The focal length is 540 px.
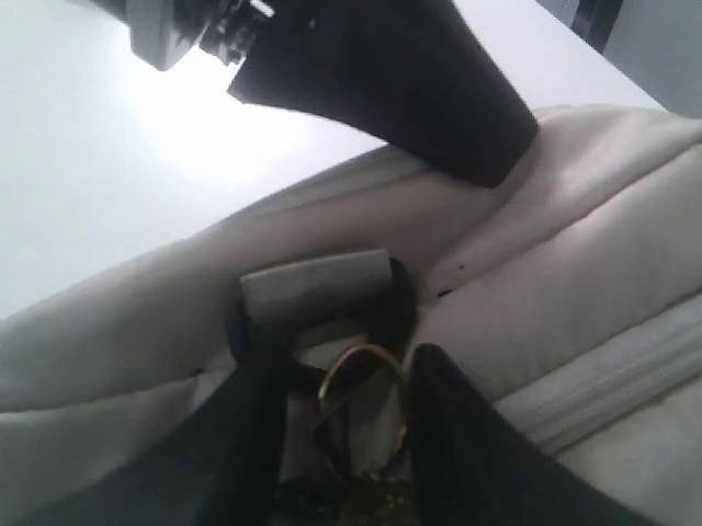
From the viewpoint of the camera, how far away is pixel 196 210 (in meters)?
0.364

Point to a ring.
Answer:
[351,352]

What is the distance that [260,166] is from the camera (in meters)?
0.395

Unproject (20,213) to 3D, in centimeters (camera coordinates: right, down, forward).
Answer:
(-21.7, -1.9, 35.9)

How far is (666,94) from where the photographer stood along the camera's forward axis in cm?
84.7

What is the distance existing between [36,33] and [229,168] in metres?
0.279

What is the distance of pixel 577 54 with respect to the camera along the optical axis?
499 mm

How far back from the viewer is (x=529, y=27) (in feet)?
1.732

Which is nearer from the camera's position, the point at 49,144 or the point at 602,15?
the point at 49,144

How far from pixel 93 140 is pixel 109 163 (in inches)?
1.28

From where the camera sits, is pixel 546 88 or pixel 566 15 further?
pixel 566 15

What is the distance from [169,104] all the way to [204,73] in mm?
49

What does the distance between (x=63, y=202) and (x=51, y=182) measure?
0.079ft

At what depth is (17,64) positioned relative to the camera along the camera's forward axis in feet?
1.570

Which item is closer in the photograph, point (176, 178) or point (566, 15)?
point (176, 178)

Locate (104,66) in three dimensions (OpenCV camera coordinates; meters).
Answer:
(-0.214, -0.154, 0.477)

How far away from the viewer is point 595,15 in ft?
2.982

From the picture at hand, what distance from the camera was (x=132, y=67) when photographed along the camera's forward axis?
47.6 cm
